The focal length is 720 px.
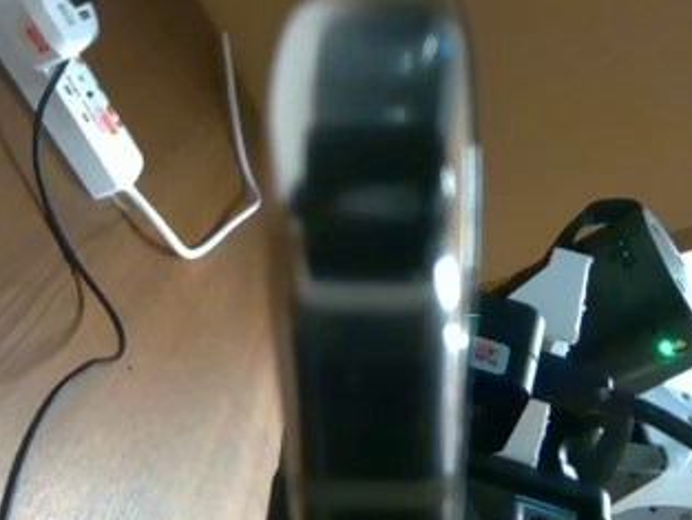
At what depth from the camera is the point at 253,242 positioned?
80.3cm

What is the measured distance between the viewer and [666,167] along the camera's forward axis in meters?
0.881

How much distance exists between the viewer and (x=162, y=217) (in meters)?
0.649

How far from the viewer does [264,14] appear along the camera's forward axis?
89.3 centimetres

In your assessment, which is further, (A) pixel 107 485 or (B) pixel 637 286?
(A) pixel 107 485

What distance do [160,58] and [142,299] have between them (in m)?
0.288

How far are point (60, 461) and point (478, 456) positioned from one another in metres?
0.320

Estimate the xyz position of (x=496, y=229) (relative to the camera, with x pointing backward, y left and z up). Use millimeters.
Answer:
(-978, -209, 43)

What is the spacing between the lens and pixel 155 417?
54.7 centimetres

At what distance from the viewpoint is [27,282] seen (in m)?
0.472

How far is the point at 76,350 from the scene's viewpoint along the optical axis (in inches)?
19.37

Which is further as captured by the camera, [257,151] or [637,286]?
[257,151]

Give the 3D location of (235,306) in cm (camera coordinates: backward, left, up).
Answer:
(-71.6, 10.7, -4.5)

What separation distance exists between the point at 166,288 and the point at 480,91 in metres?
0.475

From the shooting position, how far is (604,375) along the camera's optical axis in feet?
0.597

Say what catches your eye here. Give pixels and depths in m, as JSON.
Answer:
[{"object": "socket", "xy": [51, 67], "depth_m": 0.517}, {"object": "phone", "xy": [370, 277], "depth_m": 0.050}]

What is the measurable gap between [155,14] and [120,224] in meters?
0.296

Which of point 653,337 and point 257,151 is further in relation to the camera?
point 257,151
